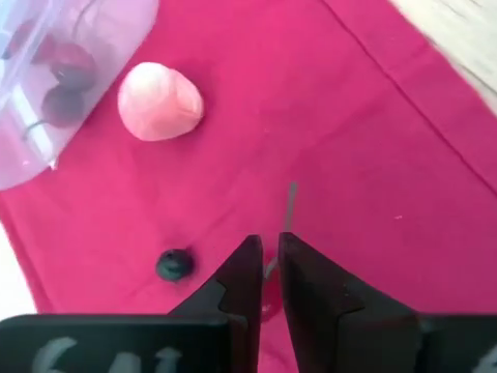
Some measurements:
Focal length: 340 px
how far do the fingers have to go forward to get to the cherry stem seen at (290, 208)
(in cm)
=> 1.8
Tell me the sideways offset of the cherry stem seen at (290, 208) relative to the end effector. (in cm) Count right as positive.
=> 1.0
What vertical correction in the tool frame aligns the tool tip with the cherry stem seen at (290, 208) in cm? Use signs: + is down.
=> -0.6
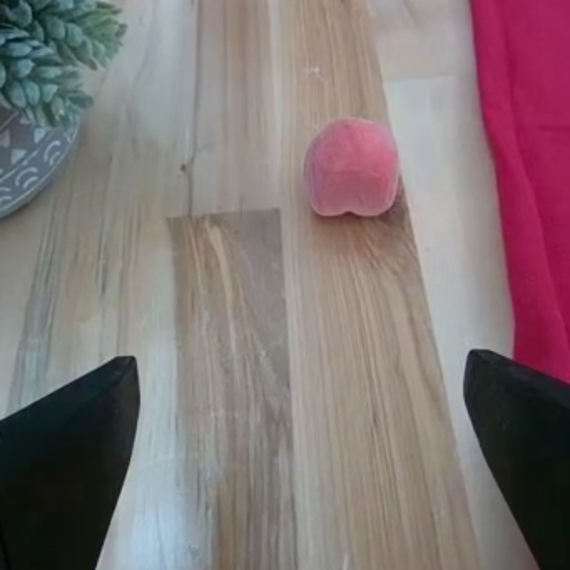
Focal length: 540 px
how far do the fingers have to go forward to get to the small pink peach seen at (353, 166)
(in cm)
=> 7.6
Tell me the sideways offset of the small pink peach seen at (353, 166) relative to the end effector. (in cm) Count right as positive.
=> 2.2
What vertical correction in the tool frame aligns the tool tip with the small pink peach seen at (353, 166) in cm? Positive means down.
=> -3.1
